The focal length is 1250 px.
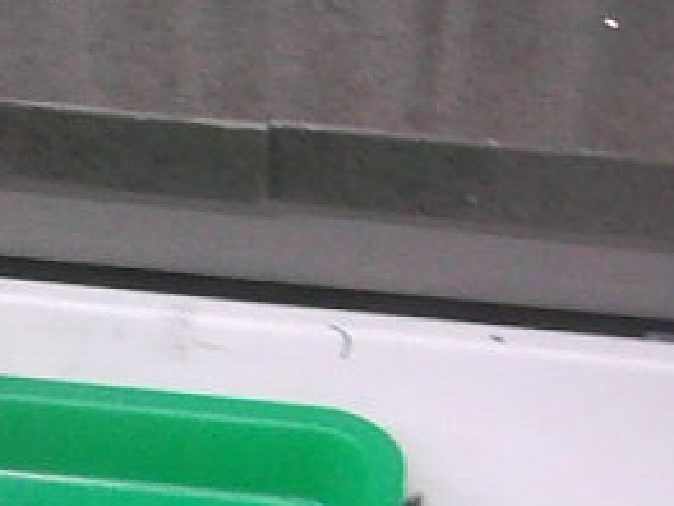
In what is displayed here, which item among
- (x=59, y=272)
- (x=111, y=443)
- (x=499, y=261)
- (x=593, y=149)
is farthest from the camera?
(x=59, y=272)

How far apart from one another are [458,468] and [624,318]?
0.135 meters

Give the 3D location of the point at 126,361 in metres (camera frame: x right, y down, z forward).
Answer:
(-0.092, 0.047, 0.548)

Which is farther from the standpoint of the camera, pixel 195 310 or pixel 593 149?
pixel 195 310

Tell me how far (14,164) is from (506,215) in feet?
0.721

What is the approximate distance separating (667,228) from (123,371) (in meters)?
0.241

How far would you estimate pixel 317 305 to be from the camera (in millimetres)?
603

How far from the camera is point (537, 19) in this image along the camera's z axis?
2.189 ft

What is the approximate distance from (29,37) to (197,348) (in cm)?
18.0

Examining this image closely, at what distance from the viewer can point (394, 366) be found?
548mm

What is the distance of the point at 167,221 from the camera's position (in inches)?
22.88

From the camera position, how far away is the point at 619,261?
0.559 m

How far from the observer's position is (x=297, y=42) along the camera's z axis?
628mm

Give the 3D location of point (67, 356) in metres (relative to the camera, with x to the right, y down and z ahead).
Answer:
(-0.117, 0.045, 0.550)

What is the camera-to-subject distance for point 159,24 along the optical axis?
0.642 m

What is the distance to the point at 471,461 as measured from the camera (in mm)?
494

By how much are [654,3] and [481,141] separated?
216 millimetres

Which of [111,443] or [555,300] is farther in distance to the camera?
[555,300]

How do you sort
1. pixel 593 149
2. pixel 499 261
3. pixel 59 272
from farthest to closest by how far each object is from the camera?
pixel 59 272, pixel 499 261, pixel 593 149

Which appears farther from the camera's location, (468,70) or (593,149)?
(468,70)

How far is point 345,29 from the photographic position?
2.115ft

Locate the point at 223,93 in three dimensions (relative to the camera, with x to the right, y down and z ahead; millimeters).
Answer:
(-51, -71, 568)

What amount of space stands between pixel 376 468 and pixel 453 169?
5.93 inches
